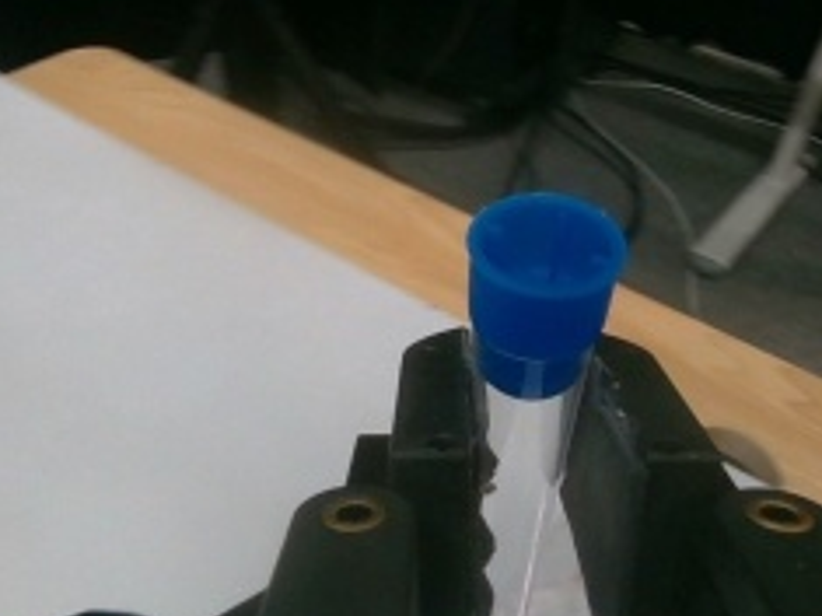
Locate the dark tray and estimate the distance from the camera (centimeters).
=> not found
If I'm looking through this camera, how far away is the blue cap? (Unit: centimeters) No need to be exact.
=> 7 centimeters
